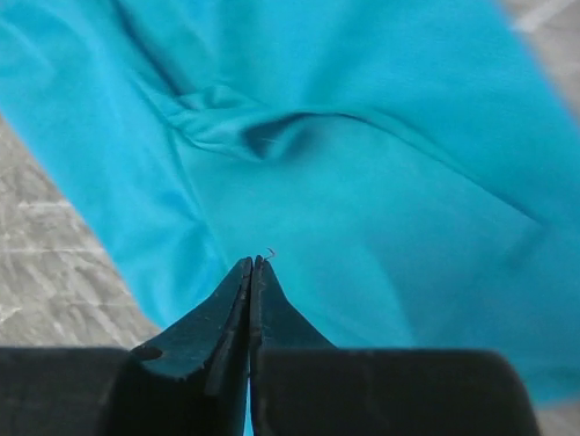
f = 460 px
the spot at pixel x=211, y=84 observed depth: 211 mm
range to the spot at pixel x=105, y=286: 270 mm
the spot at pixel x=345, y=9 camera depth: 187 mm
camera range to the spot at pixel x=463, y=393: 32 mm
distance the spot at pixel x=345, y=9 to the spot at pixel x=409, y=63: 34 mm
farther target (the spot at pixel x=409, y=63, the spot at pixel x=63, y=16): the spot at pixel x=63, y=16
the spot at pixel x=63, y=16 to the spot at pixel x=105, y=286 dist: 151 mm
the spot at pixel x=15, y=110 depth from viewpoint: 247 mm
